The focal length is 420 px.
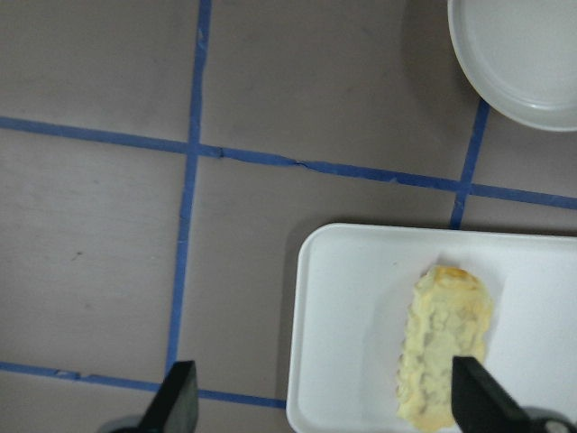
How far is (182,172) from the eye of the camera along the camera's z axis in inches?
14.32

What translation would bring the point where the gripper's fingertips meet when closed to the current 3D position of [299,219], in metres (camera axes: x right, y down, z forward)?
(-0.006, -0.055, 0.213)

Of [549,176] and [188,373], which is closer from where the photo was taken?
[188,373]

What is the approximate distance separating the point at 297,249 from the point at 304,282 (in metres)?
0.03

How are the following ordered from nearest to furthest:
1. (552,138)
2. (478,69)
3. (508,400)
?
(508,400) < (478,69) < (552,138)

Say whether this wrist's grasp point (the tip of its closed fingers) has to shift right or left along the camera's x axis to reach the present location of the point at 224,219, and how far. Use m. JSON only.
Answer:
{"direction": "left", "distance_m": 0.073}

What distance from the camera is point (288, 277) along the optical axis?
38.6 cm

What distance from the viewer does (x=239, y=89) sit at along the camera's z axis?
13.67 inches

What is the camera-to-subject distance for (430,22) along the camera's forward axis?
334 mm

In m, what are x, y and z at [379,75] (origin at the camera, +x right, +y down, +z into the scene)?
(0.070, -0.114, 0.344)

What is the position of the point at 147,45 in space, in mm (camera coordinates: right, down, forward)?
(-120, -137, 340)

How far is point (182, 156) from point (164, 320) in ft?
0.52

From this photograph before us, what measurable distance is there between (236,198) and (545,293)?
299mm

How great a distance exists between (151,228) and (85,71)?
0.14 m

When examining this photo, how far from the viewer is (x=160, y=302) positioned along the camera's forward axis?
392mm

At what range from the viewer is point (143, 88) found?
34.8cm

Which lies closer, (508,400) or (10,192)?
(508,400)

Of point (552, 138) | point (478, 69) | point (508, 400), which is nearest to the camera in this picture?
point (508, 400)

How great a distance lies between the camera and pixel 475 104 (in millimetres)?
349

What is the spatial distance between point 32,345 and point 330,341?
0.29 m

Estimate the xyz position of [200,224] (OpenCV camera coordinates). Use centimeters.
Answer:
(-8.4, 0.9, 37.4)

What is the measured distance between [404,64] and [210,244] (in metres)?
0.23

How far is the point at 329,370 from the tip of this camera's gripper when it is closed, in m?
0.26

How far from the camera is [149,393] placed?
41.5cm

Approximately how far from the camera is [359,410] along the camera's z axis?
1.365ft

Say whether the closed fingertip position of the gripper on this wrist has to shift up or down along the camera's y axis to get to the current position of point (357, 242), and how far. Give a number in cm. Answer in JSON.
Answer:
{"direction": "up", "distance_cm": 3.4}
